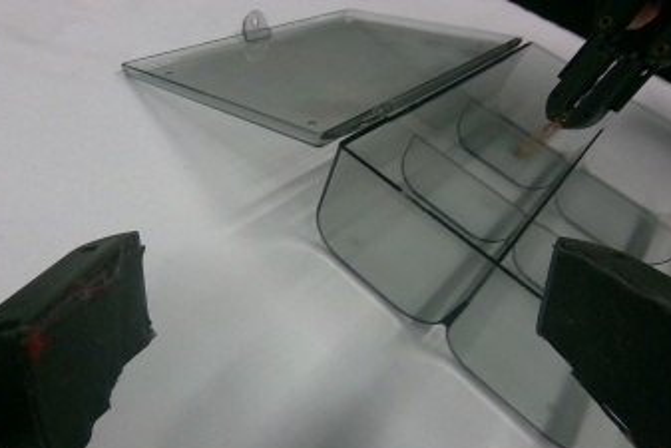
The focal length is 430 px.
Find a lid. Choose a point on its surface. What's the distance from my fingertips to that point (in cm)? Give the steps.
Where the fingertips would meet: at (339, 268), depth ≈ 11.4 cm
Lid: at (313, 76), depth ≈ 25.0 cm
Ahead = object depth − fingertip depth = 25.0 − 11.4 = 13.6 cm
Right of the fingertips ≈ -0.3 cm
Down from the fingertips ≈ -10.2 cm
Total distance = √(ahead² + right² + down²) = √(13.6² + (-0.3)² + (-10.2)²) = 17.0 cm
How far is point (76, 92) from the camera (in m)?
0.192
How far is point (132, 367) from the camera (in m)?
0.122
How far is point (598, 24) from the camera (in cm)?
20.1
